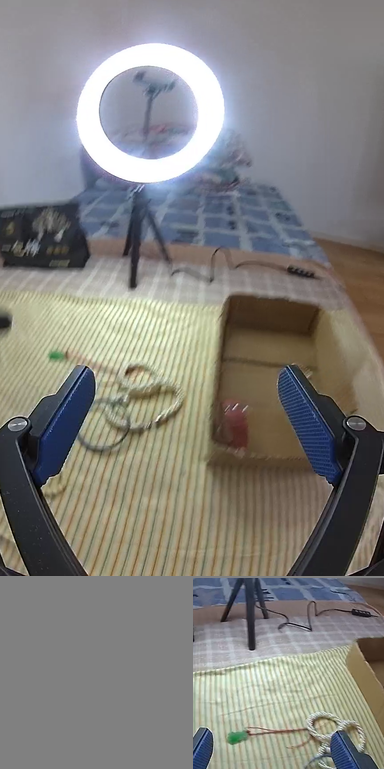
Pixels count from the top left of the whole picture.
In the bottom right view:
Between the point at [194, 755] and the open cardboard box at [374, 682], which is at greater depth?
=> The open cardboard box at [374, 682].
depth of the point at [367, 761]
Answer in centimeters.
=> 8.6 cm.
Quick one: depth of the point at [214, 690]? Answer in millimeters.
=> 342 mm.
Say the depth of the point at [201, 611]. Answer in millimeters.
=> 524 mm.
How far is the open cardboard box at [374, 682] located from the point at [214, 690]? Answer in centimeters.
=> 27.5 cm.
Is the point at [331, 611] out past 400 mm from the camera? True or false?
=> True.
